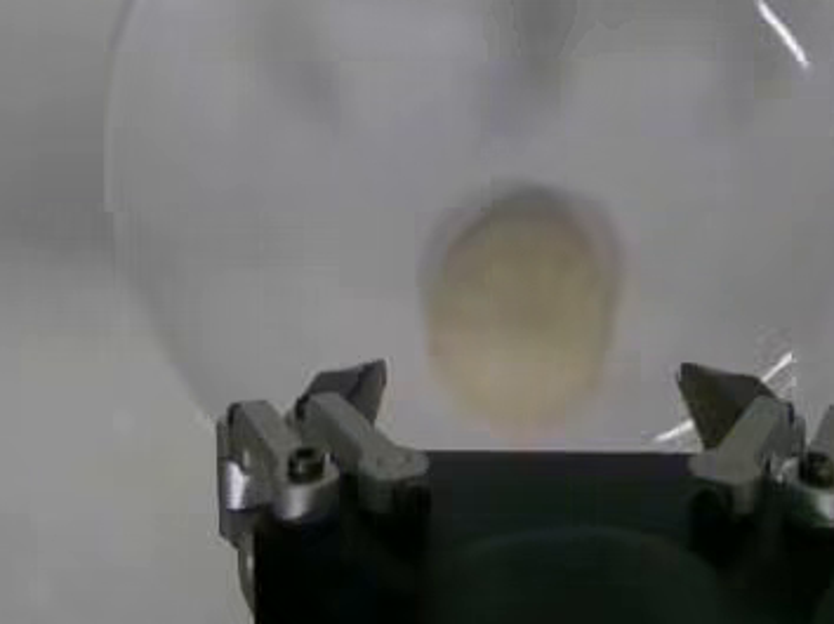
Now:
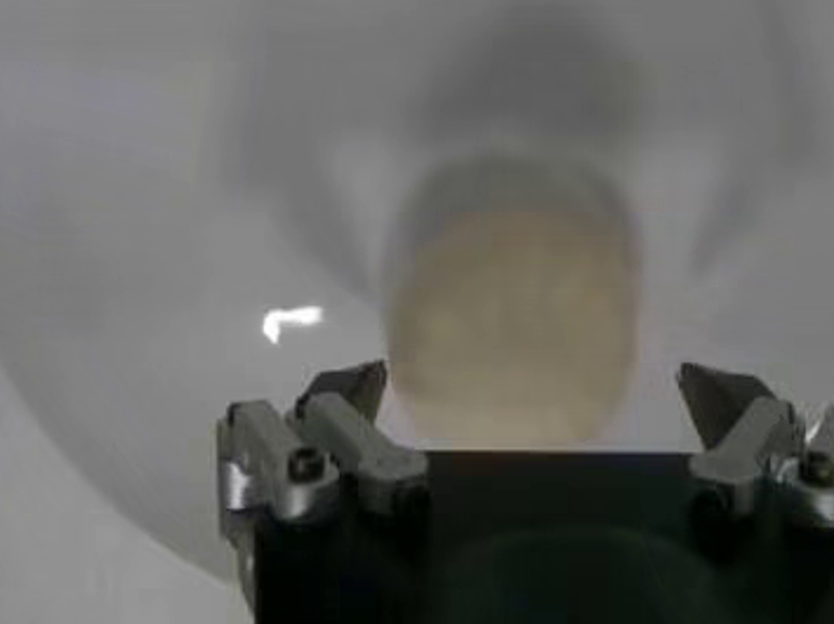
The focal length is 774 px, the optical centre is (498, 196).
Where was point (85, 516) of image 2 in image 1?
[172, 437]
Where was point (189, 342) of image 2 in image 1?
[274, 307]
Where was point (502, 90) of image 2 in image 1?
[528, 138]
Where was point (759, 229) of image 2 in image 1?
[710, 261]
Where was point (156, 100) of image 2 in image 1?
[268, 119]
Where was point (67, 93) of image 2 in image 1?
[204, 108]
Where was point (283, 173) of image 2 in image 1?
[357, 184]
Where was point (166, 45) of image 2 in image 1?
[280, 79]
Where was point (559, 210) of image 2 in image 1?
[561, 233]
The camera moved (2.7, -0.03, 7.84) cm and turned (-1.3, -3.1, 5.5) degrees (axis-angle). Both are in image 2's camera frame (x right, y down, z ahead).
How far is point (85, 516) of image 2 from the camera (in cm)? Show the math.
Same point in image 1: (172, 437)
Lens distortion: small
Without the rotation = (172, 437) rotated by (1.3, 3.1, -5.5) degrees = (245, 441)
Shift in x = 245 - 85 = 160 px
Pixels from centre = 245 - 498 = -253 px
Depth = (focal length * move right - pixels from centre * move ahead) / shift = (774 * 2.7 - (-253) * 7.84) / 160 = (2089.8 - (-1983.52)) / 160 = 4073.32 / 160 = 25.5 cm
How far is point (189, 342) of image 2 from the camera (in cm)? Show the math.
Same point in image 1: (274, 307)
Lens distortion: small
Without the rotation = (274, 307) rotated by (1.3, 3.1, -5.5) degrees = (330, 306)
Shift in x = 330 - 189 = 141 px
Pixels from centre = 330 - 498 = -168 px
Depth = (focal length * move right - pixels from centre * move ahead) / shift = (774 * 2.7 - (-168) * 7.84) / 141 = (2089.8 - (-1317.12)) / 141 = 3406.92 / 141 = 24.2 cm
